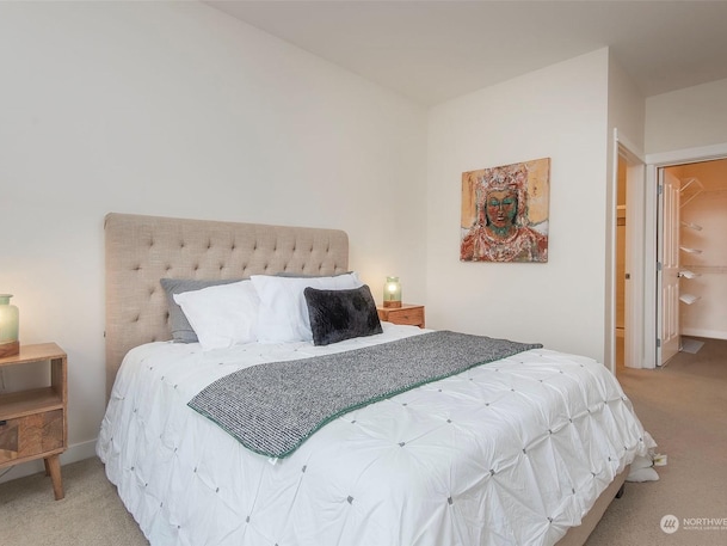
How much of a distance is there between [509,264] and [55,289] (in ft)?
10.9

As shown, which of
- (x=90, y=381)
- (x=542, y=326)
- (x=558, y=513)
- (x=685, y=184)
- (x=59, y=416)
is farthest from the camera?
(x=685, y=184)

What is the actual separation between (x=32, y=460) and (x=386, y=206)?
3.07m

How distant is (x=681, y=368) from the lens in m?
4.09

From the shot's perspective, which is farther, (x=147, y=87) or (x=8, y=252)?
(x=147, y=87)

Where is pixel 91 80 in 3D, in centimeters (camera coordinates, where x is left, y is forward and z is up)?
(149, 228, 105)

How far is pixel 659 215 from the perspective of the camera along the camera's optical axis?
410 cm

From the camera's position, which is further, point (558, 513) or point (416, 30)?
point (416, 30)

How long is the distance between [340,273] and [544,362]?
1840 millimetres

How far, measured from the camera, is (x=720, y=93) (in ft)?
12.0

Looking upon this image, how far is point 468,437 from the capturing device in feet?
3.68

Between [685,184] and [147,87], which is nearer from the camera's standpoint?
[147,87]

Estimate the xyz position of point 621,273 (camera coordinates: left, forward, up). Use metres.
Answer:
(-3.76, 5.97, 0.00)

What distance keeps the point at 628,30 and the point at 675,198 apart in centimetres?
235

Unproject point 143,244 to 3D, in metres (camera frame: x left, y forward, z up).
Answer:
(1.25, 2.38, 0.16)

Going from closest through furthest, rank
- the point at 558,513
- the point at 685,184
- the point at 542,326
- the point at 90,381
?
the point at 558,513 < the point at 90,381 < the point at 542,326 < the point at 685,184

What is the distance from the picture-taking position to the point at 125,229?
2309mm

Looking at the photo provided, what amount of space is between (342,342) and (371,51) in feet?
7.58

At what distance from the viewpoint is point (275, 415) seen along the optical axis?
1.27 m

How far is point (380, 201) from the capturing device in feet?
12.8

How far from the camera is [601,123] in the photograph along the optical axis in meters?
3.15

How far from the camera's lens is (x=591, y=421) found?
5.28ft

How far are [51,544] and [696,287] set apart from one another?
716 cm
